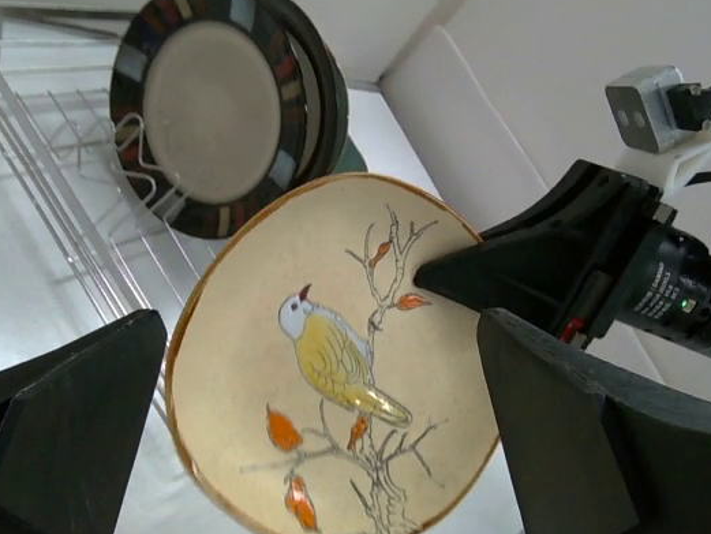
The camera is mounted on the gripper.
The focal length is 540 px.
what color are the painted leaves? The leaves are orange-red.
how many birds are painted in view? There is one painted bird.
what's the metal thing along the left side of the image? a wire dish rack
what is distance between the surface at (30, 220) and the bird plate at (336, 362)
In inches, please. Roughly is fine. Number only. 13
